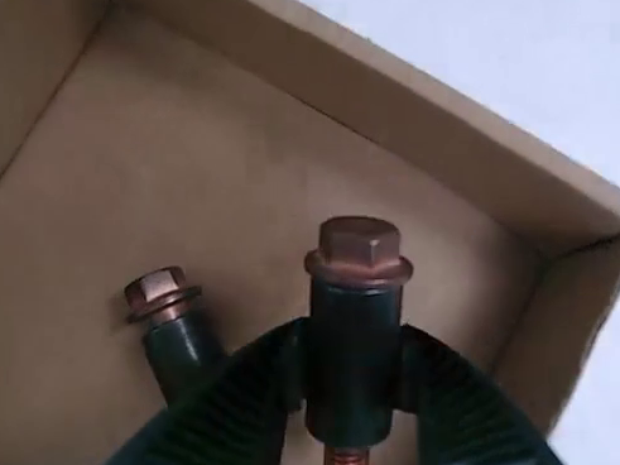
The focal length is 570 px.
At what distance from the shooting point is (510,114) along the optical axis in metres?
0.173

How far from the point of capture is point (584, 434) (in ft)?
0.528

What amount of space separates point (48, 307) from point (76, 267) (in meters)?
0.013

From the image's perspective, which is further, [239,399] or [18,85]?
[18,85]

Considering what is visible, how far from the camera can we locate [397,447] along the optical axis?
0.157m

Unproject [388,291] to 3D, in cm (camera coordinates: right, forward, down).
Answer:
(1.5, 10.8, 1.1)

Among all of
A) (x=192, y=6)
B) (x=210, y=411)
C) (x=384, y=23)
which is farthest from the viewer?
(x=384, y=23)

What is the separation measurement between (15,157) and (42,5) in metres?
0.042

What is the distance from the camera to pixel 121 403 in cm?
16.1

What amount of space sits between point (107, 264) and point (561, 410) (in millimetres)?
124

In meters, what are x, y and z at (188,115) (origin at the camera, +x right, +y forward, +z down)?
(-0.035, 0.171, -0.034)

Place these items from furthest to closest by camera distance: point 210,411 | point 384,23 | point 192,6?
point 384,23
point 192,6
point 210,411

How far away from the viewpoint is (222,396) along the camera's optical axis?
0.100 m

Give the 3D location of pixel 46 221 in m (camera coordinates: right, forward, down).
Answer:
(-0.073, 0.166, -0.003)

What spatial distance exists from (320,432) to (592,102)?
0.433 feet

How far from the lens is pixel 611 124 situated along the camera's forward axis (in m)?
0.173

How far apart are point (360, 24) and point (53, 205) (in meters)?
0.104

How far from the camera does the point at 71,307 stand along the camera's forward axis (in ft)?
0.538

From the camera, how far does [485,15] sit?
178 mm

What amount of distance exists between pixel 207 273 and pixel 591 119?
4.99 inches

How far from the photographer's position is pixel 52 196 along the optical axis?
16.7cm

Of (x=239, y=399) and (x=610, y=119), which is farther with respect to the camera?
(x=610, y=119)

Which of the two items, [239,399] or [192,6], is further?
[192,6]
